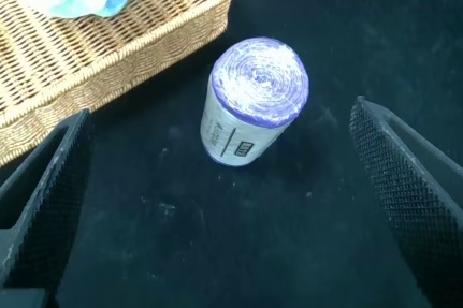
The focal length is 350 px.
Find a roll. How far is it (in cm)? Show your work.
Location: (257, 97)
Opposite edges: (214, 67), (281, 131)
Apparent size = √((281 − 214)² + (131 − 67)²) = 93 px
Real size ≈ 6.1 cm
Distance from the camera = focal length × real size ÷ apparent size = 350 × 6.1 ÷ 93 = 23.0 cm
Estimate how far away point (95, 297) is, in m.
0.274
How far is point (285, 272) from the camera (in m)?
0.294
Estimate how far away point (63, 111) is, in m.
0.293
